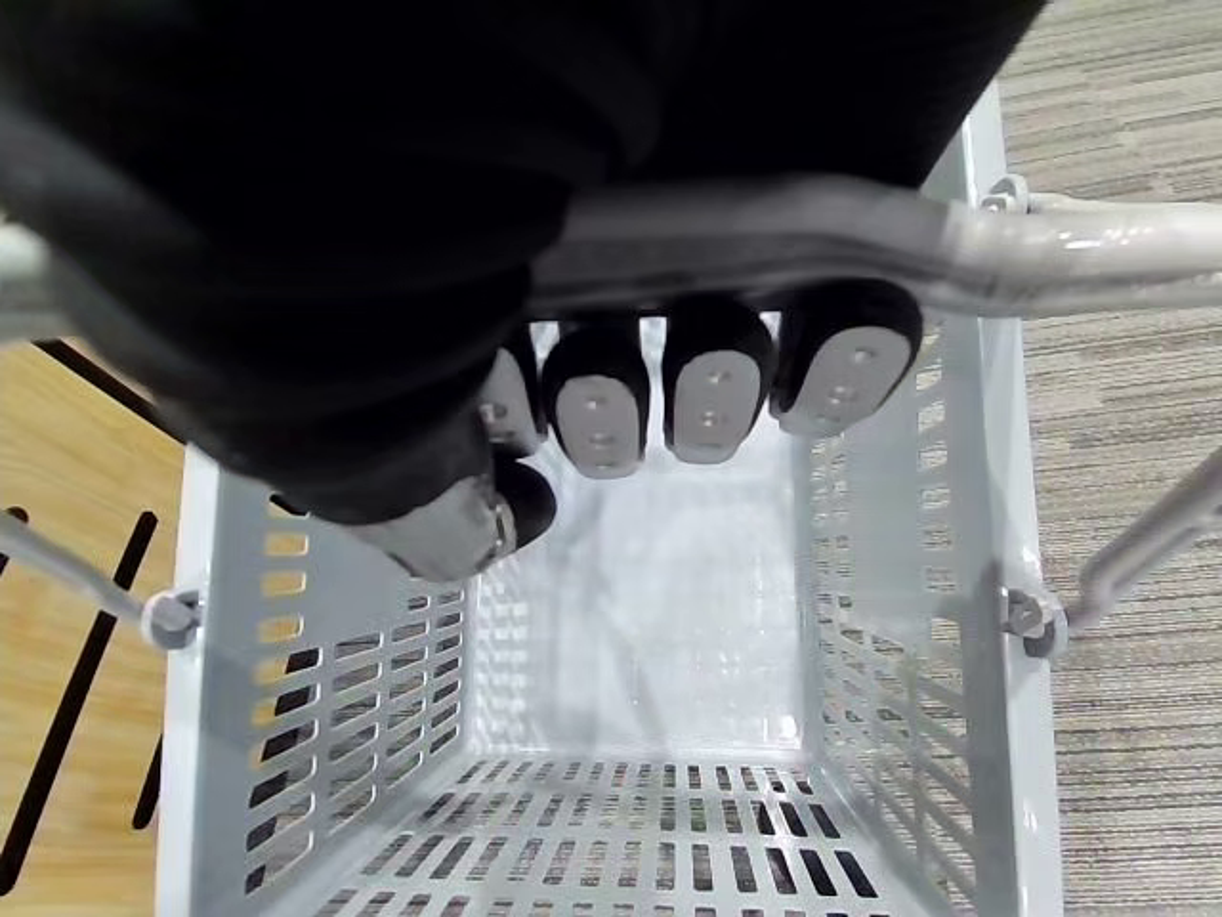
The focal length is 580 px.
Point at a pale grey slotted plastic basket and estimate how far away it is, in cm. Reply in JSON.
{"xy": [745, 696], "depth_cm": 34.0}
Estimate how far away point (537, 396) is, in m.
0.096
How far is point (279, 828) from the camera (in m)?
0.213
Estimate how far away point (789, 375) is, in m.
0.091
